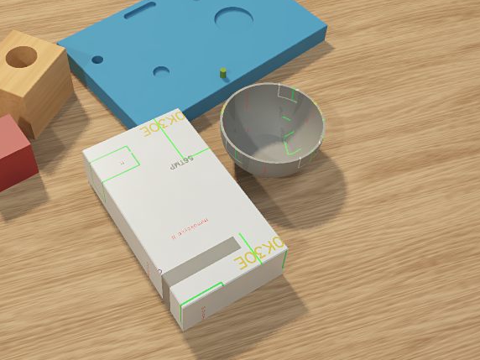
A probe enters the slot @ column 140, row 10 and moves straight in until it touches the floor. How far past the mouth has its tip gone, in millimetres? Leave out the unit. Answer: 4
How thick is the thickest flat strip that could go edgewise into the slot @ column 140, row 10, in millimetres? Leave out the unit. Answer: 8
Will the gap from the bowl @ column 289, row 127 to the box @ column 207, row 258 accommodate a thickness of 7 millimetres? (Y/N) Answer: Y
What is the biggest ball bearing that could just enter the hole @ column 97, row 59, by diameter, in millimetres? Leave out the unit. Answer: 10
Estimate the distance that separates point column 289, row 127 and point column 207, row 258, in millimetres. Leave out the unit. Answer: 160
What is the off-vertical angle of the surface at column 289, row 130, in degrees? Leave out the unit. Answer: 44
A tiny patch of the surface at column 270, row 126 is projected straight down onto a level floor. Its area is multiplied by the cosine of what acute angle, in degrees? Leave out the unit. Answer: 43
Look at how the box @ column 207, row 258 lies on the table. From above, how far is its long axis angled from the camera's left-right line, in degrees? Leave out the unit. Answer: 56
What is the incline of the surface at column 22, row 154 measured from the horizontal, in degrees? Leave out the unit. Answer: 90
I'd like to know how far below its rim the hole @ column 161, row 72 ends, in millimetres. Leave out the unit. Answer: 4
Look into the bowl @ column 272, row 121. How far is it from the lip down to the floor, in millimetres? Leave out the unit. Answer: 41
